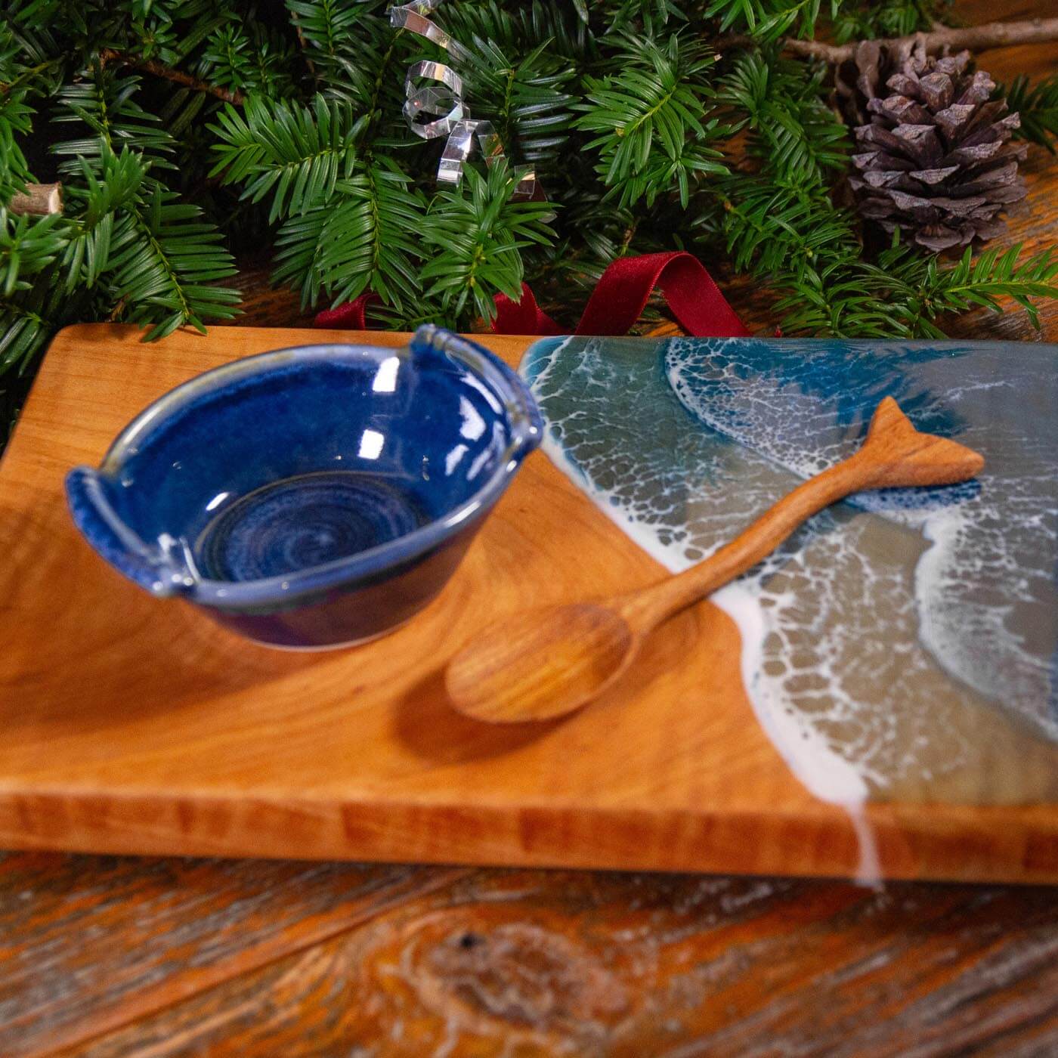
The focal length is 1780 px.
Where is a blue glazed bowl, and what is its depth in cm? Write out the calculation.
Location: (311, 484)
Edge pixels: (89, 542), (539, 425)
Span in the image = √((539 - 89)² + (542 - 425)²) = 465 px
True span ≈ 10.8 cm
Depth = focal length · true span / span in the image = 1780 · 10.8 / 465 = 41.3 cm
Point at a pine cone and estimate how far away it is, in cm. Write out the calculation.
Location: (929, 144)
Edge pixels: (872, 42), (980, 237)
Span in the image = √((980 - 872)² + (237 - 42)²) = 223 px
True span ≈ 6.8 cm
Depth = focal length · true span / span in the image = 1780 · 6.8 / 223 = 54.3 cm
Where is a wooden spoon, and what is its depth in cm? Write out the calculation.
Location: (618, 626)
Edge pixels: (462, 710), (944, 439)
Span in the image = √((944 - 462)² + (710 - 439)²) = 553 px
True span ≈ 12.2 cm
Depth = focal length · true span / span in the image = 1780 · 12.2 / 553 = 39.3 cm
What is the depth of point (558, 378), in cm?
47.5
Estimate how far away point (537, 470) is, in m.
0.45
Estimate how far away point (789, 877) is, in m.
0.38
